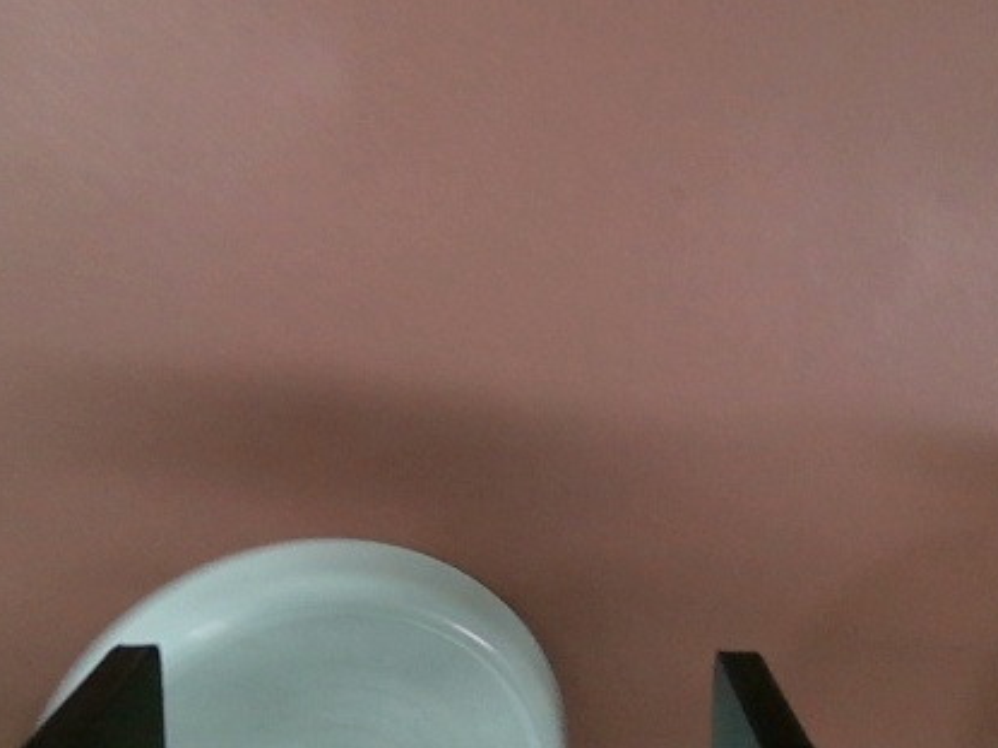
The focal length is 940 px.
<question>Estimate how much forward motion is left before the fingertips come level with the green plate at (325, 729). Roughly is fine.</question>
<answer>11 cm along the approach axis.</answer>
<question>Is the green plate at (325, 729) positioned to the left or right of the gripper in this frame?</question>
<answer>Left for the green plate at (325, 729).</answer>
